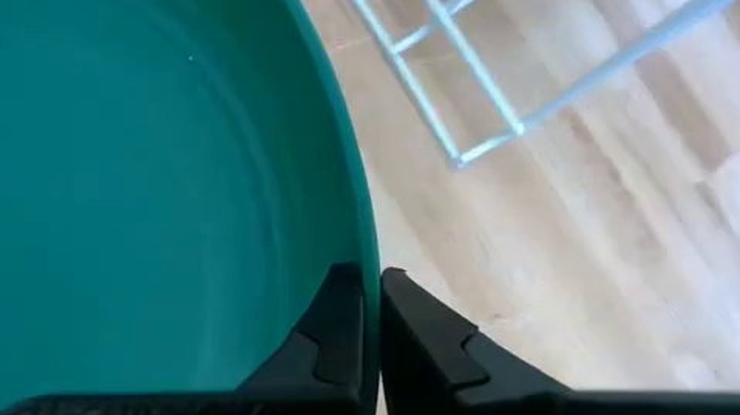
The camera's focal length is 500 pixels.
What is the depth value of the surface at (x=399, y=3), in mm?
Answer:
282 mm
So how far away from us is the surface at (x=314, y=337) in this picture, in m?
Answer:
0.072 m
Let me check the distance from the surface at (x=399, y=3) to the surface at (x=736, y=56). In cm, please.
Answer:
24.5 cm
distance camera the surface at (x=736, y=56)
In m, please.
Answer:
0.359 m
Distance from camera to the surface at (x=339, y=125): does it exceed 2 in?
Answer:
yes
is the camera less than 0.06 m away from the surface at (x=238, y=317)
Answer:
no
